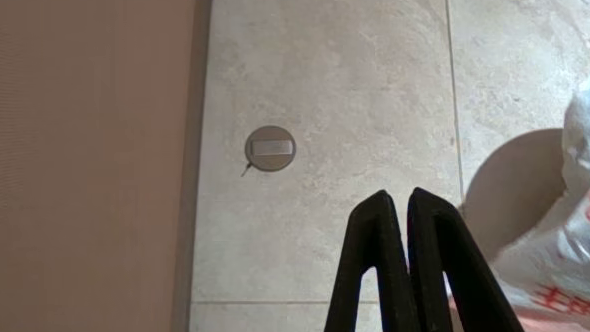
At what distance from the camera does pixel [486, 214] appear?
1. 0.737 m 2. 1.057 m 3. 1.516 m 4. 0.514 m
1

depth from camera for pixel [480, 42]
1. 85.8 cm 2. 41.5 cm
1

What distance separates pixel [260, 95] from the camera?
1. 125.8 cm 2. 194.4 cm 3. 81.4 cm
3

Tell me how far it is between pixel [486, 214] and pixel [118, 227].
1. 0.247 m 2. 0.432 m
2

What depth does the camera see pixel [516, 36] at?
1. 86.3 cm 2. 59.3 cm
1

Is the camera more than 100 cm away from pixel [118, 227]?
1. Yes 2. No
2

